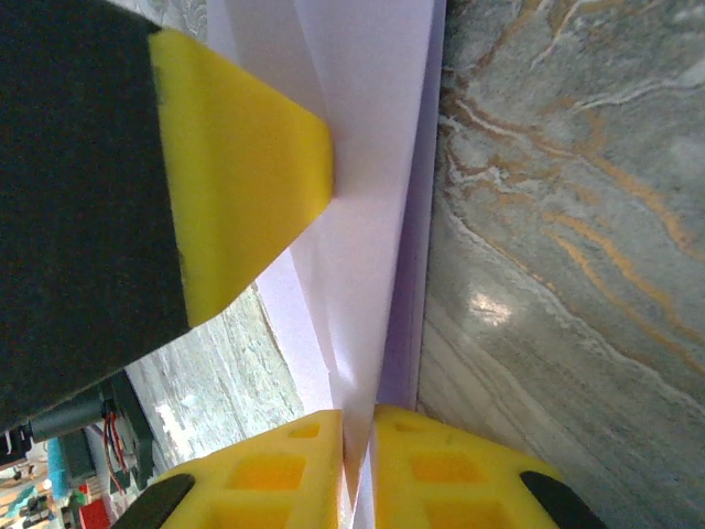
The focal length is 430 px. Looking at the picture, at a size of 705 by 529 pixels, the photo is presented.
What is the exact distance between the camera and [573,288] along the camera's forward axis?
6.1 centimetres

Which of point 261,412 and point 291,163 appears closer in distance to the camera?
point 291,163

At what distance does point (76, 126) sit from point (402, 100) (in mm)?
52

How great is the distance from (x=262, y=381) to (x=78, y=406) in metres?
0.296

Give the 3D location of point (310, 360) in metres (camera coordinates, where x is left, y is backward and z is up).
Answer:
(0.012, -0.119, -0.027)

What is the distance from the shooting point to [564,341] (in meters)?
0.063

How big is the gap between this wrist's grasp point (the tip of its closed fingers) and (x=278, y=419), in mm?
58

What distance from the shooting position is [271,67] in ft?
0.357

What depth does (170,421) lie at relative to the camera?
0.259 m

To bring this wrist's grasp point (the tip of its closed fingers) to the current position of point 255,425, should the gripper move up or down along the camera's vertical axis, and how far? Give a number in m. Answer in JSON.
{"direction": "down", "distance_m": 0.024}

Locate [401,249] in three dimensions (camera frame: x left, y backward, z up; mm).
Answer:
(-9, -84, 3)

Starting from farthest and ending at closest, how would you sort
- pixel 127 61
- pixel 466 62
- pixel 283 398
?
1. pixel 283 398
2. pixel 466 62
3. pixel 127 61

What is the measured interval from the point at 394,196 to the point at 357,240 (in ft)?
0.050

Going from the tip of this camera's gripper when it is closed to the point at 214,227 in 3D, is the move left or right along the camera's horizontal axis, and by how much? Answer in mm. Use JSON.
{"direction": "left", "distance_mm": 19}

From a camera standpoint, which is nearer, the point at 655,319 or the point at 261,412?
the point at 655,319

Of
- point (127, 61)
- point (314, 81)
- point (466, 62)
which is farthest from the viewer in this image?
point (314, 81)

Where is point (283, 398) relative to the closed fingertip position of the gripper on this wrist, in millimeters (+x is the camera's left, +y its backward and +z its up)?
(23, -44, -7)

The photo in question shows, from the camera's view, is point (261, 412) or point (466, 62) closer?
point (466, 62)

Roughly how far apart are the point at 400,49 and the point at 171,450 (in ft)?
0.921

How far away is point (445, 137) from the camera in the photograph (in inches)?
2.90

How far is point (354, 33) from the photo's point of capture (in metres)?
0.083

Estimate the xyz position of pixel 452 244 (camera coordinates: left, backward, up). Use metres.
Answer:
(-0.017, -0.076, 0.004)

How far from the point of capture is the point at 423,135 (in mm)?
75

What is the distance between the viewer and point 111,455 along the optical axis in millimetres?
378

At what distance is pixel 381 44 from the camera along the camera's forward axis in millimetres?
78

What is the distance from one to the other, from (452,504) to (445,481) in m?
0.014

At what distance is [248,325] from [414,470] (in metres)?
0.094
